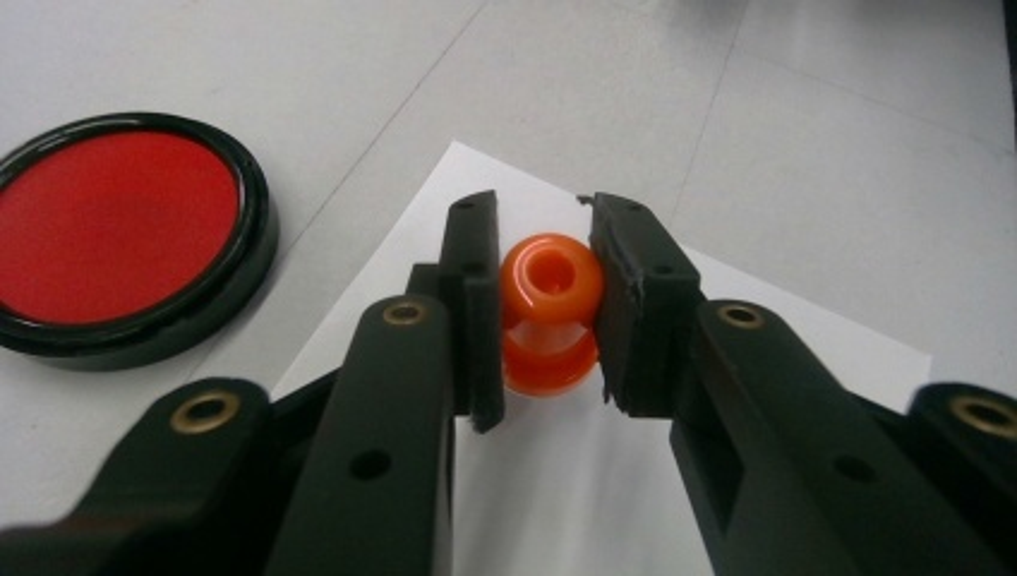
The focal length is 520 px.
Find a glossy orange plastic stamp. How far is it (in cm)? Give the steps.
Position in the image: (552, 279)
Edge pixels: (550, 234), (550, 394)
Span in the image = 394 - 234 = 160 px
True span ≈ 3.1 cm
Depth = focal length · true span / span in the image = 520 · 3.1 / 160 = 10.1 cm
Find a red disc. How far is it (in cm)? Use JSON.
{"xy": [118, 210], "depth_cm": 12.4}
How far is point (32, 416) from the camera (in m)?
0.112
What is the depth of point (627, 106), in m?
0.177
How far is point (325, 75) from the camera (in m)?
0.169
